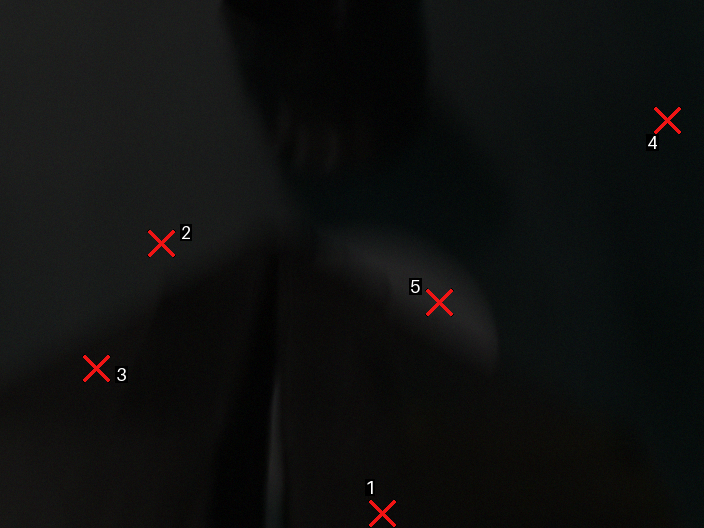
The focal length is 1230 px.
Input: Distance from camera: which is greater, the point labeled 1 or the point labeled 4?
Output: point labeled 4
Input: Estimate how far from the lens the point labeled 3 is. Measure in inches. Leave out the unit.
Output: 3.2
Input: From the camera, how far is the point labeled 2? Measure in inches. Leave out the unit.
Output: 17.7
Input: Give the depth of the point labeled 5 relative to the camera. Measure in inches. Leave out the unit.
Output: 13.3
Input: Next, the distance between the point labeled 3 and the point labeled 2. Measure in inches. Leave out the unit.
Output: 14.6
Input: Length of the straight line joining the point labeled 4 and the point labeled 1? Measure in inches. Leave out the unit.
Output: 15.9
